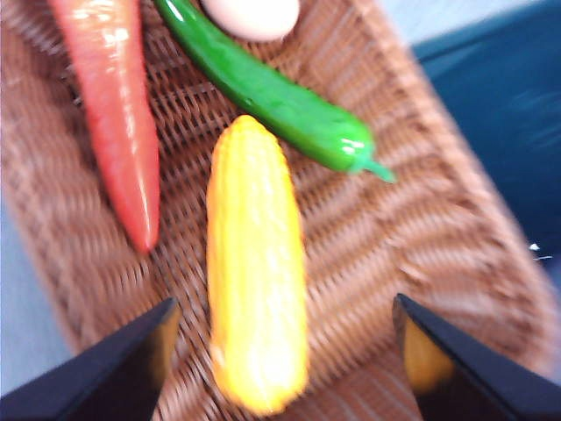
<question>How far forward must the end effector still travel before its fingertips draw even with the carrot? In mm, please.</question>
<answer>Around 96 millimetres</answer>
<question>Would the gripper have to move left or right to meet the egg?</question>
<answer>Left</answer>
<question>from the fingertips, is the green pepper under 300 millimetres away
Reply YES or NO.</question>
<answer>YES</answer>
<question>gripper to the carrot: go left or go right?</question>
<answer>Left</answer>
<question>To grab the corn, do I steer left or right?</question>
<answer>Left</answer>
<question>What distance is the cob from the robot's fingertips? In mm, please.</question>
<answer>Around 59 millimetres</answer>
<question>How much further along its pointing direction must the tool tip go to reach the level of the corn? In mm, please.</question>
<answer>Around 54 millimetres</answer>
